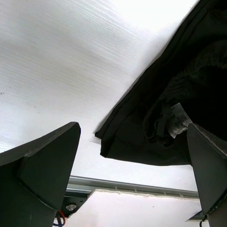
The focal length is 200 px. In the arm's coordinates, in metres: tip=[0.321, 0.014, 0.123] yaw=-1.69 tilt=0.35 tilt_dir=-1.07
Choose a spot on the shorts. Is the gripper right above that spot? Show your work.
Shorts: at (226, 56)
Where the gripper would land: (108, 59)
Gap right in the picture ~ 0.136 m
Gap up in the picture ~ -0.001 m
Picture right, in the arm's axes = (cos(yaw), sin(yaw)) = (cos(-1.69), sin(-1.69)) = (-0.119, -0.993)
Picture up, in the arm's axes = (-sin(yaw), cos(yaw)) = (0.993, -0.119)
Move = gap right * picture right + gap up * picture up = 0.136 * (-0.119, -0.993) + (-0.001) * (0.993, -0.119) = (-0.017, -0.135) m
Target = tip + move = (0.321, 0.014) + (-0.017, -0.135) = (0.304, -0.121) m
Distance to move = sqrt((-0.017)**2 + (-0.135)**2) = 0.136 m
Lined up (within 0.02 m)? 0.136 >= 0.02, so no
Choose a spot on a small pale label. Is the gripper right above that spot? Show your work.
Small pale label: at (177, 126)
Where the gripper would land: (108, 59)
Gap right in the picture ~ 0.076 m
Gap up in the picture ~ -0.085 m
Picture right, in the arm's axes = (cos(yaw), sin(yaw)) = (cos(-1.69), sin(-1.69)) = (-0.119, -0.993)
Picture up, in the arm's axes = (-sin(yaw), cos(yaw)) = (0.993, -0.119)
Move = gap right * picture right + gap up * picture up = 0.076 * (-0.119, -0.993) + (-0.085) * (0.993, -0.119) = (-0.093, -0.065) m
Target = tip + move = (0.321, 0.014) + (-0.093, -0.065) = (0.228, -0.051) m
Distance to move = sqrt((-0.093)**2 + (-0.065)**2) = 0.113 m
Lined up (within 0.02 m)? 0.113 >= 0.02, so no
